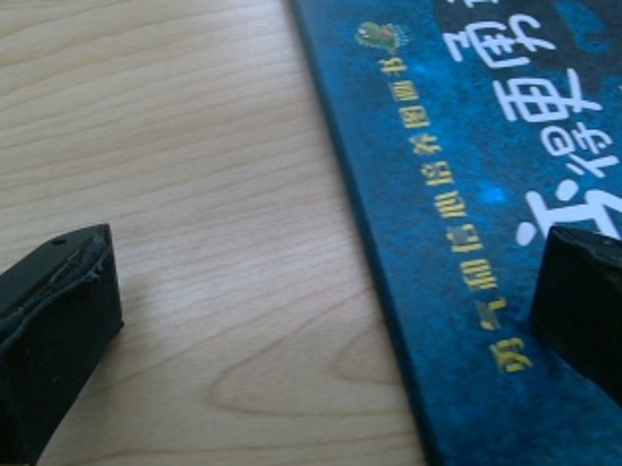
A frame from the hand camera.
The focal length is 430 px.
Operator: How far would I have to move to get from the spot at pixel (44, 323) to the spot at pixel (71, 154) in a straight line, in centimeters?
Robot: approx. 7 cm
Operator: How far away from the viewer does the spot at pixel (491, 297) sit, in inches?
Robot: approx. 4 in
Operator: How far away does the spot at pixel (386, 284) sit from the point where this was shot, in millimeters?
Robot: approx. 102 mm
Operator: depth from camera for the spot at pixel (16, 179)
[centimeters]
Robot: approx. 11 cm
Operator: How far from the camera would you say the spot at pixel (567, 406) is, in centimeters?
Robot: approx. 9 cm
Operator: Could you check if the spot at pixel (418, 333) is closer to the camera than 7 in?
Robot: yes
